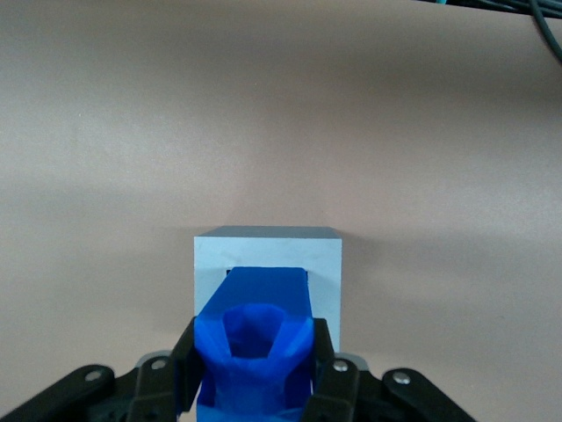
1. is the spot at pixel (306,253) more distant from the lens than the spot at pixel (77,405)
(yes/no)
yes
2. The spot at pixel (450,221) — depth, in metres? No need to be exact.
0.28 meters
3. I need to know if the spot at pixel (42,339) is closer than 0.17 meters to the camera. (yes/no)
no
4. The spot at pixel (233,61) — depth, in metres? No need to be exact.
0.28 meters
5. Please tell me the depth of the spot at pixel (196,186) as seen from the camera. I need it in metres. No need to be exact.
0.29 meters
